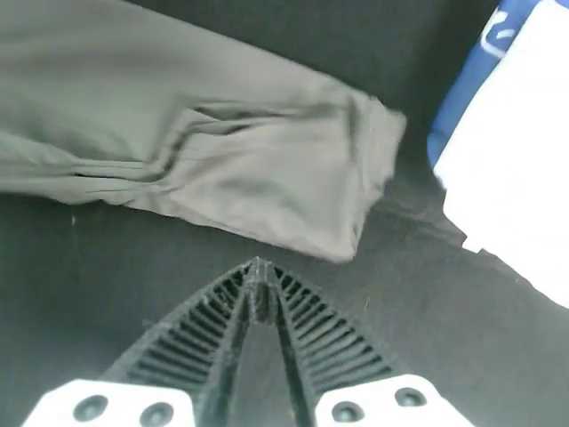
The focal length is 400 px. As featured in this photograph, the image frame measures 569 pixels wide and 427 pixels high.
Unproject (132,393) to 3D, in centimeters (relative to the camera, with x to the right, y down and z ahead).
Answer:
(-2.7, 3.4, 7.5)

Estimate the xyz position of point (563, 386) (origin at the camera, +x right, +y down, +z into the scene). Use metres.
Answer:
(0.222, 0.140, 0.314)

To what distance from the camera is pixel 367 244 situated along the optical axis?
0.30 metres

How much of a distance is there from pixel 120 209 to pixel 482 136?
0.793 ft

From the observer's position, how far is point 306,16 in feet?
0.97

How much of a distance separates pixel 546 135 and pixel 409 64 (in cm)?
10.7

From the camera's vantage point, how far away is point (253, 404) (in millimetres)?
290

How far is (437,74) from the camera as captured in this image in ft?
1.00

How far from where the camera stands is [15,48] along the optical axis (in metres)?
0.28

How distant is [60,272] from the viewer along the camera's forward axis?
28.0 cm

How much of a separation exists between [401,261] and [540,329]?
123 millimetres

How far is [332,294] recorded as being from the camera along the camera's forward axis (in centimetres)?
29.7

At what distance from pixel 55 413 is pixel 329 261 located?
0.24 m

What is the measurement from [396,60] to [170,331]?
274 millimetres

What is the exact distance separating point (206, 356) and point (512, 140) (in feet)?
0.76

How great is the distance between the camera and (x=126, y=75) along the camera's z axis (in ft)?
0.94

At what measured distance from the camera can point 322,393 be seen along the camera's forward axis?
0.261 feet

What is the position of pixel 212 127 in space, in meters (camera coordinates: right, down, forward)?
(-0.047, -0.057, 0.287)
